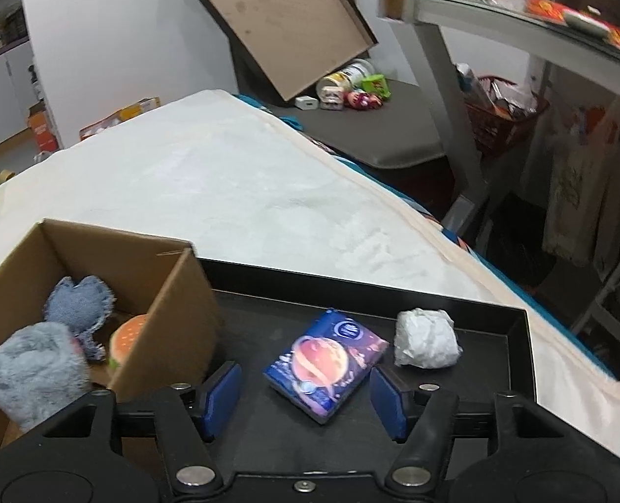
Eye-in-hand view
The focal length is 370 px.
> Pick the nearer of the surface at x=53, y=71 and the surface at x=536, y=140. Answer in a sentence.
When the surface at x=53, y=71 and the surface at x=536, y=140 are compared by distance to the camera, the closer is the surface at x=536, y=140.
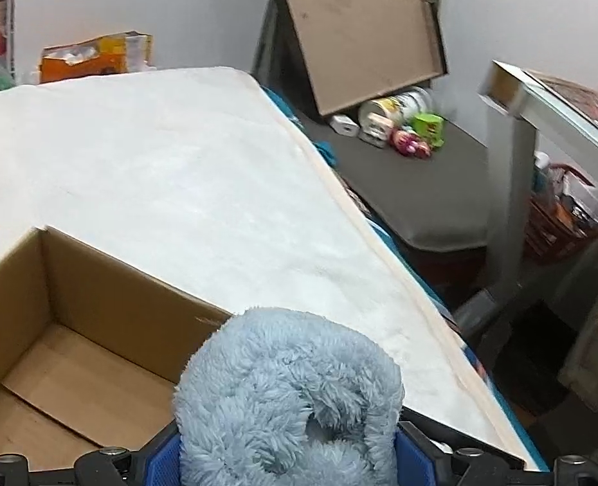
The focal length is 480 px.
> Pick the nearer of the surface at x=433, y=476 and the surface at x=527, y=368. Answer in a sentence.
When the surface at x=433, y=476 and the surface at x=527, y=368 are compared by distance to the camera, the closer is the surface at x=433, y=476.
